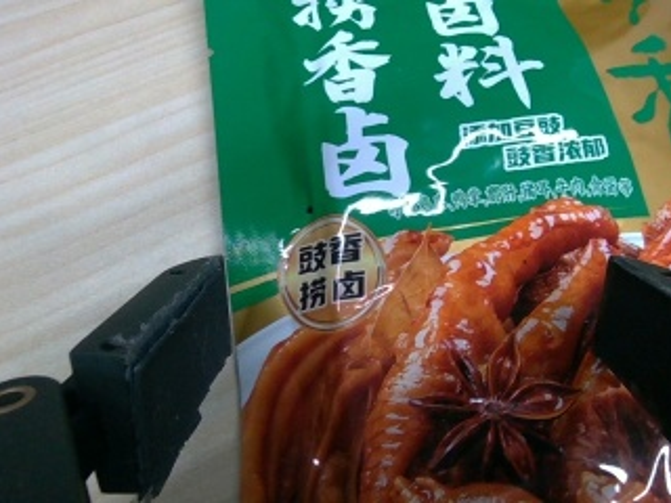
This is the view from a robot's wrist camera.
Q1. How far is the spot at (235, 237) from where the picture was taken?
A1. 11.4 cm

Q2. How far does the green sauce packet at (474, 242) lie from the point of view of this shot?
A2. 10.4 cm

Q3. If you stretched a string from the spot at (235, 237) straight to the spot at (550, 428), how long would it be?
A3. 8.3 cm

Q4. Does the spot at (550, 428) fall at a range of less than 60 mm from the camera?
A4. Nope

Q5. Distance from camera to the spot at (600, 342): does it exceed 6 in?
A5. Nope

